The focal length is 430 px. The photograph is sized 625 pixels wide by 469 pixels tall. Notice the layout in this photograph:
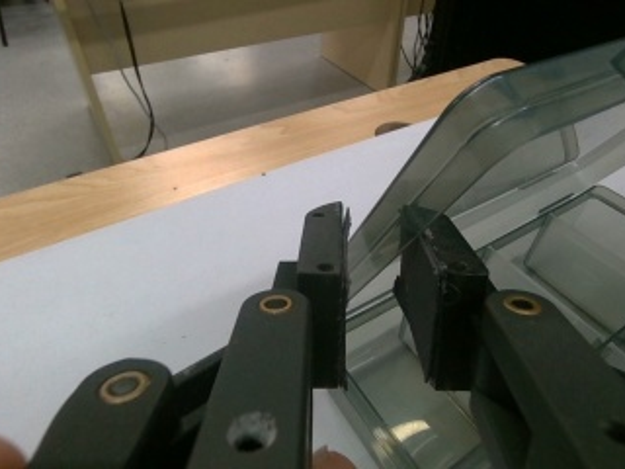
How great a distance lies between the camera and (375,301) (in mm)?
184

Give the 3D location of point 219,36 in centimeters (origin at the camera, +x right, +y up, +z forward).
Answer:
(-29.2, 62.8, 135.0)

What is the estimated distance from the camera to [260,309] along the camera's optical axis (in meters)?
0.070

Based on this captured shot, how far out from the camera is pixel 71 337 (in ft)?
0.719

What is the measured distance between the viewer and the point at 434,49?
1372 millimetres

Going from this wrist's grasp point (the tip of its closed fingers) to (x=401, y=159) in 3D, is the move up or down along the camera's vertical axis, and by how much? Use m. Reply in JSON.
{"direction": "up", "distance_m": 0.062}

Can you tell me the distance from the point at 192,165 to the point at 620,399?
13.92 inches

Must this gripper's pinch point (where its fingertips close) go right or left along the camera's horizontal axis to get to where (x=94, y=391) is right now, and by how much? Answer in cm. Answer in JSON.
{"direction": "left", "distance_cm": 4.3}

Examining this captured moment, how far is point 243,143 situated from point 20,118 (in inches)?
73.15

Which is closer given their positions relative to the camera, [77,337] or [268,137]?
[77,337]

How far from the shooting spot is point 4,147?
164.1cm

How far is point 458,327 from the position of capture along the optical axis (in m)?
0.078

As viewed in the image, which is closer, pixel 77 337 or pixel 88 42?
pixel 77 337

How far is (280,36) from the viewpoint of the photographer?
4.777ft

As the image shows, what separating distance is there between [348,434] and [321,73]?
2150mm

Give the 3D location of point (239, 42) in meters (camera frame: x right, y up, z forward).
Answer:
(-0.238, 0.630, 1.395)

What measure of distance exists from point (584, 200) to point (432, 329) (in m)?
0.209

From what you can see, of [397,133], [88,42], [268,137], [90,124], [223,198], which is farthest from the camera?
[90,124]

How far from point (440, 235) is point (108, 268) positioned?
0.220m

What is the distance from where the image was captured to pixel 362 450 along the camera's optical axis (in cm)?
17.6

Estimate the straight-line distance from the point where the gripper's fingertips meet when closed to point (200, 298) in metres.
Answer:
0.151

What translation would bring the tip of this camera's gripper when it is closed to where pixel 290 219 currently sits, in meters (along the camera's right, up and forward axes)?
(-0.029, 0.012, 0.173)

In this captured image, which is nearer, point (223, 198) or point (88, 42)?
point (223, 198)

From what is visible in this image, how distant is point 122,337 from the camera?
21.9 centimetres

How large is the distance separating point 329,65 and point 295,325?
232.6 cm

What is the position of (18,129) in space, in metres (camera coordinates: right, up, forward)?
(-1.172, 0.418, 1.732)

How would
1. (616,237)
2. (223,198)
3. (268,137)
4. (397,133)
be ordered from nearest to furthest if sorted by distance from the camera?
(616,237) < (223,198) < (397,133) < (268,137)
